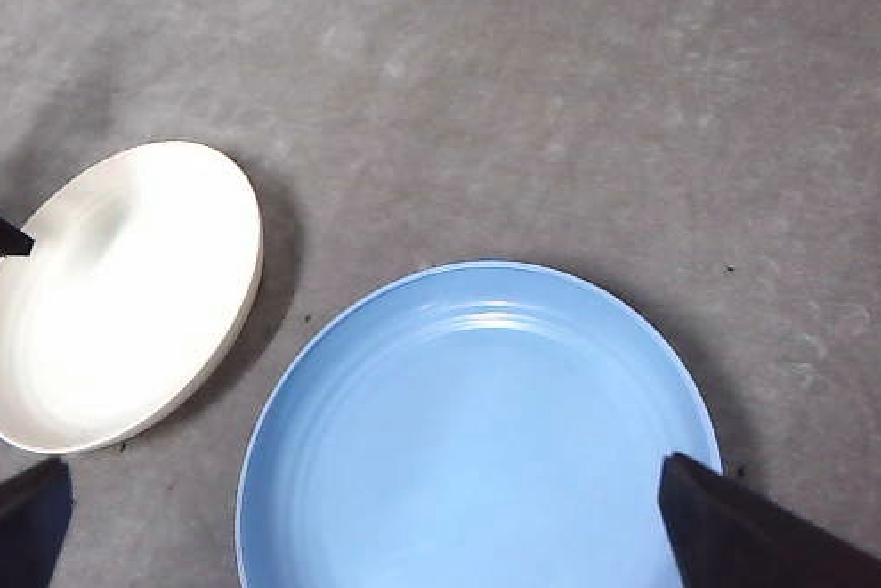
1. How far laterally do the gripper fingers have to travel to be aligned with the white plate located at <98, 330>? I need it in inches. Tell me briefly.
It's 6.2 inches to the left.
2. Is the blue plate located at <454, 553> on the gripper's right or left side? Tell me briefly.
Right for the blue plate located at <454, 553>.
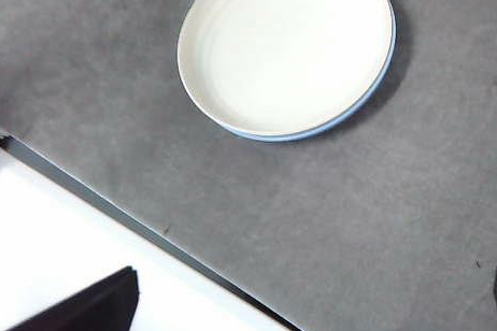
3. How far laterally do the gripper fingers have to travel to be aligned with the white plate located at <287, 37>? I need it in inches. Tell me briefly.
It's 1.1 inches to the left.
